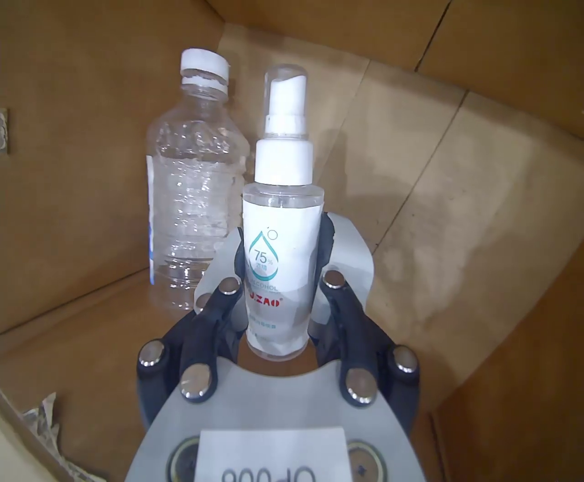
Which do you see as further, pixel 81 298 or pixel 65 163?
pixel 81 298

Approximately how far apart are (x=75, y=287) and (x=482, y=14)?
0.256 m

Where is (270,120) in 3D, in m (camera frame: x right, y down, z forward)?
(-0.006, -0.044, 0.086)

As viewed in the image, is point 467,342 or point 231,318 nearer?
point 231,318

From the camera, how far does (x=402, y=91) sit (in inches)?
5.06

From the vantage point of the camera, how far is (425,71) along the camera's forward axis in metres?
0.119

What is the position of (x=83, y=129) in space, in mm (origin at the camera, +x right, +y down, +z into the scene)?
(-111, -57, 114)

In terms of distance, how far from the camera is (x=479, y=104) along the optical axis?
117mm

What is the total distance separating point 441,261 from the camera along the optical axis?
14.4 cm

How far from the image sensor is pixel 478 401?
138 millimetres

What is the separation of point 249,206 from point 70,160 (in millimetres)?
111

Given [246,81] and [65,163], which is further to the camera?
[246,81]

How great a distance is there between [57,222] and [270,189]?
0.132 metres

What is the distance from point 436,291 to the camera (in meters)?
0.149

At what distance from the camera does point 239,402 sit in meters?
0.054

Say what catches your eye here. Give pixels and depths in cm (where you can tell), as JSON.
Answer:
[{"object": "spray bottle", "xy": [280, 219], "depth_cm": 8.8}, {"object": "water bottle", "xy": [191, 201]}]

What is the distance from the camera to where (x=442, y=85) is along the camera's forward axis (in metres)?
0.121

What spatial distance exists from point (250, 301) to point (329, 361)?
0.161ft
